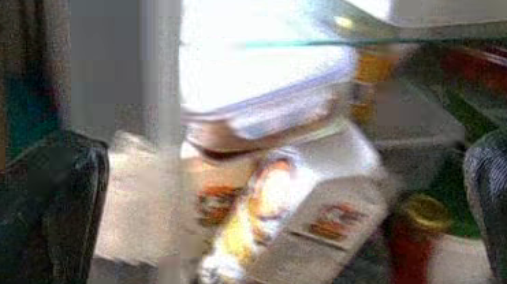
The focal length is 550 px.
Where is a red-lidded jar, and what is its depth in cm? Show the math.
Pixel: (424, 220)
Endpoints: (390, 239), (431, 255)
Size in the image = sqrt((431 - 390)**2 + (255 - 239)**2) = 44 px
Physical size ~ 3.6 cm
Depth = focal length * physical size / size in the image = 550 * 3.6 / 44 = 45.0 cm
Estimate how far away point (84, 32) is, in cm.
14.6
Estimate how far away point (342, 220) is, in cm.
39.3
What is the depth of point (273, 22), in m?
0.349
